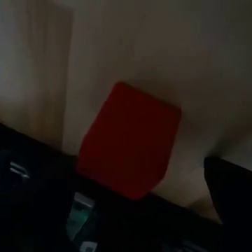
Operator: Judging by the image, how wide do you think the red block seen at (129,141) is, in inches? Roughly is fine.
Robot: 1 in.
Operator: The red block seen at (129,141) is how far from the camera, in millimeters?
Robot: 79 mm.
